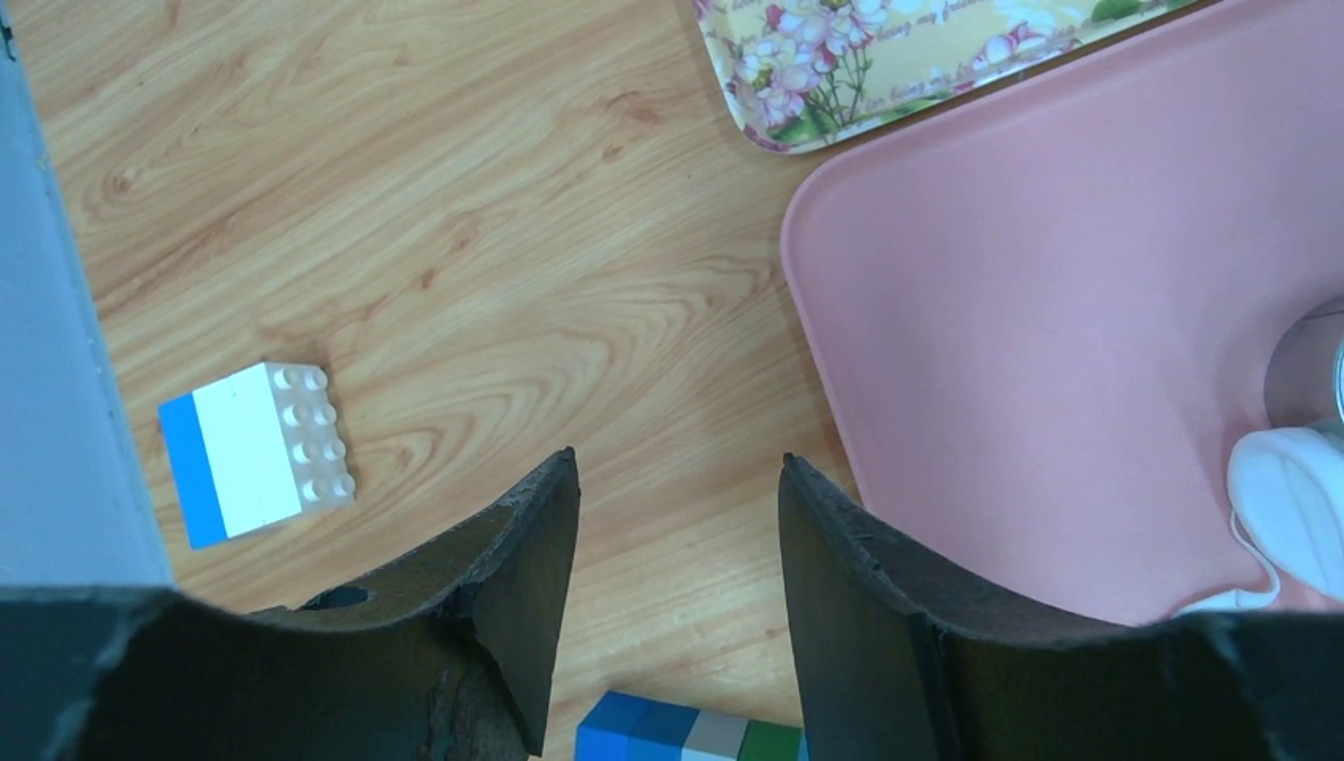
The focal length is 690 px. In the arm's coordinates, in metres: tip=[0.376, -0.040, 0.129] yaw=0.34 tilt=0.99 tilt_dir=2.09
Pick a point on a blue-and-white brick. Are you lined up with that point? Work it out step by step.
Blue-and-white brick: at (252, 452)
Spot straight below the gripper: (758, 455)
Error right in the image ≈ -0.200 m
Error up in the image ≈ -0.002 m
Image right, in the arm's axes = (cos(yaw), sin(yaw)) = (cos(0.34), sin(0.34)) = (0.943, 0.333)
Image up, in the arm's axes = (-sin(yaw), cos(yaw)) = (-0.333, 0.943)
Move = error right · image right + error up · image up = -0.200 · (0.943, 0.333) + (-0.002) · (-0.333, 0.943) = (-0.188, -0.068) m
Goal = tip + move = (0.376, -0.040) + (-0.188, -0.068) = (0.188, -0.108) m
Distance to move = √((-0.188)² + (-0.068)²) = 0.200 m
Lined up (within 0.02 m)? 0.200 ≥ 0.02, so no
